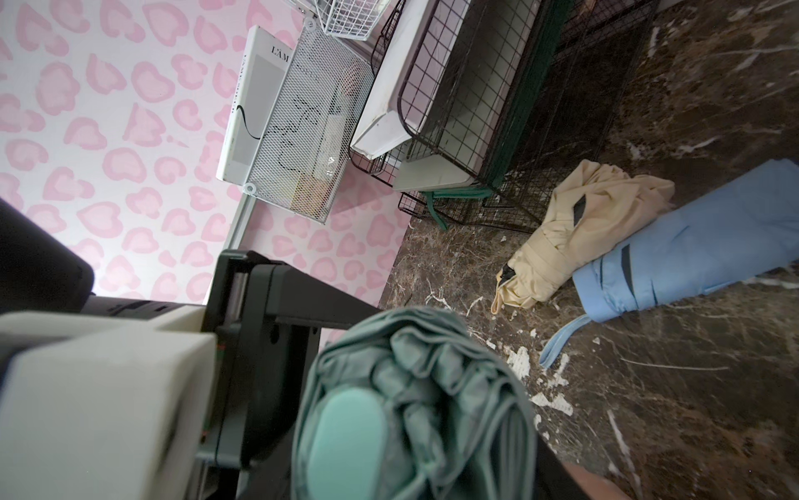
**Across and up/down, how far is the blue umbrella at [692, 242] from where the TCP is pointing?**
Right 0.215 metres, up 0.000 metres

**How far laterally do the gripper fingers have to travel to be aligned with the beige umbrella at [574, 233]?**
Right 0.161 metres

**With 0.079 metres more along my pointing direction, would I still be short of the beige umbrella at [574, 233]? True or false?**
True

